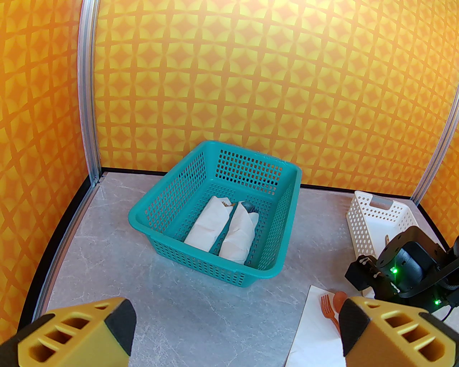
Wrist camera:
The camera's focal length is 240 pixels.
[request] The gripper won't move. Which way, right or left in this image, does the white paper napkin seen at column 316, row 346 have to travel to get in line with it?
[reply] left
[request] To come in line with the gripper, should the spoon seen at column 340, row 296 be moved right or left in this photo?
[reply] left
